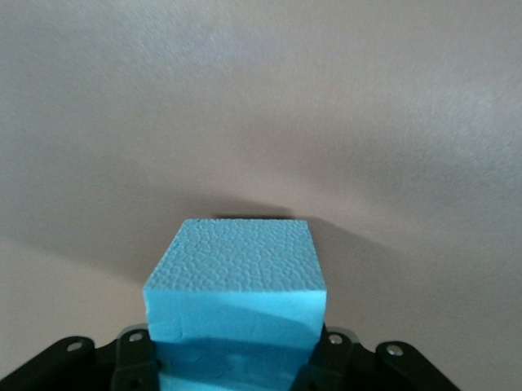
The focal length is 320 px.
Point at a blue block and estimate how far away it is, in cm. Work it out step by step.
Location: (234, 293)
Endpoints: (146, 305), (325, 303)
Span in pixels = sqrt((325 - 146)^2 + (305 - 303)^2) = 179 px
Actual span ≈ 5.9 cm
Depth = focal length * actual span / span in pixels = 320 * 5.9 / 179 = 10.5 cm
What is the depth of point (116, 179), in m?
0.173
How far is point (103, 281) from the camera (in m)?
0.197
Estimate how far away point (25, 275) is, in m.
0.202
